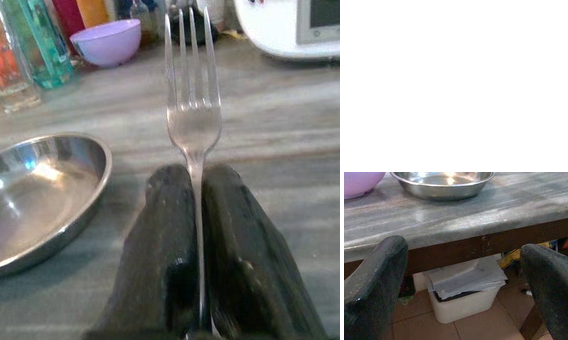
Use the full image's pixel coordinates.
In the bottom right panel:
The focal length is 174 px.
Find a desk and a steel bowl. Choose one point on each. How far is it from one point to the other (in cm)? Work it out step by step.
Desk: at (455, 220), depth ~ 20.7 cm
Steel bowl: at (442, 176), depth ~ 30.4 cm
Difference across the image ~ 8.8 cm
Depth difference = 30.4 - 20.7 = 9.7 cm
Total distance = sqrt(difference across the image**2 + depth difference**2) = sqrt(8.8**2 + 9.7**2) = 13.1 cm
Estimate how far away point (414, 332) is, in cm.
80.3
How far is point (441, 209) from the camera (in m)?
0.225
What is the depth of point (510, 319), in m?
0.866
